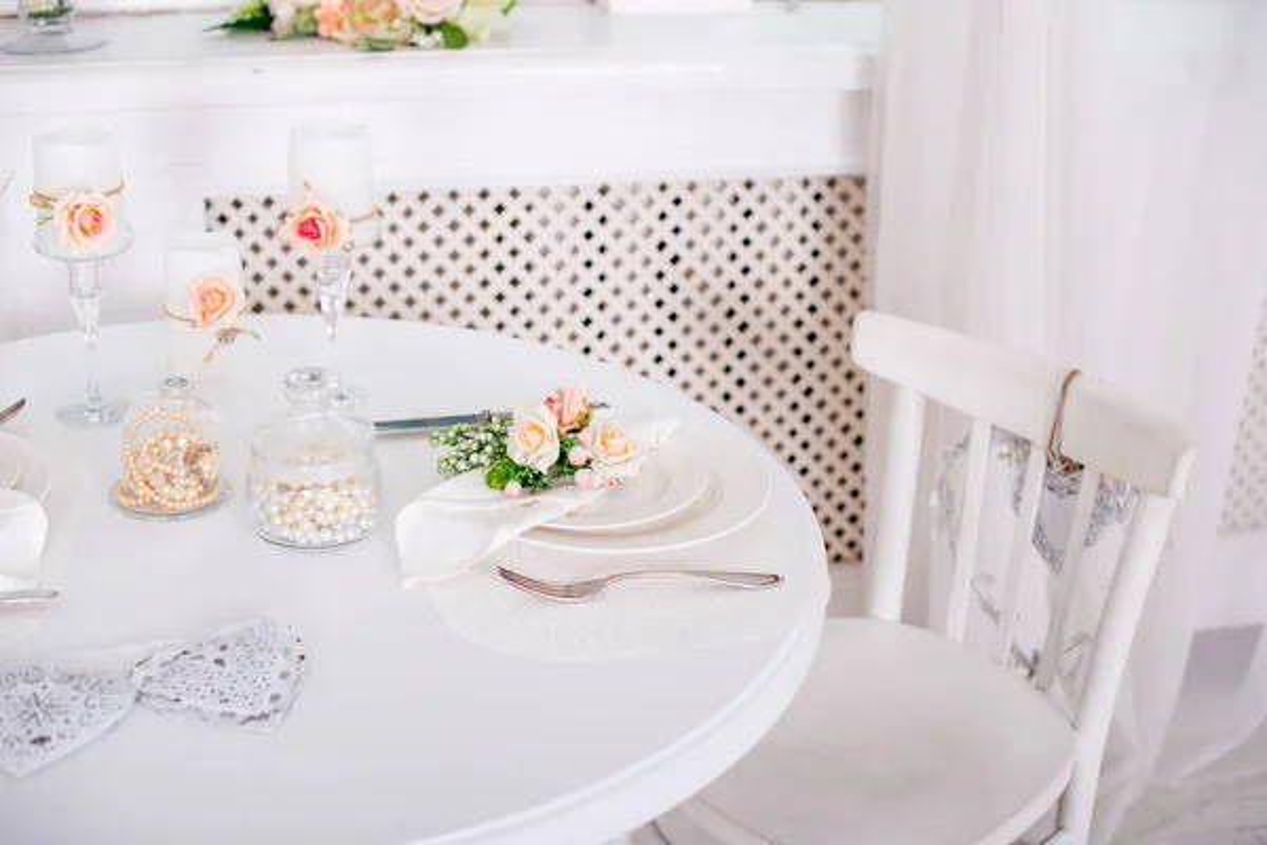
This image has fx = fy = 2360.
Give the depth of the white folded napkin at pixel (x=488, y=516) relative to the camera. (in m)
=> About 1.703 m
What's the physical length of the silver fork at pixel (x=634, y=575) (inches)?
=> About 7.5 in
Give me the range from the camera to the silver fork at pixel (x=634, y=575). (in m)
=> About 1.661 m
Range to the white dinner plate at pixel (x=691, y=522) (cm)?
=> About 173.4 cm
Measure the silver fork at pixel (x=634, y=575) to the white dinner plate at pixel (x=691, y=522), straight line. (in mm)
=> About 91 mm
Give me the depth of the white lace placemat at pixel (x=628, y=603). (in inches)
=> About 64.8 in
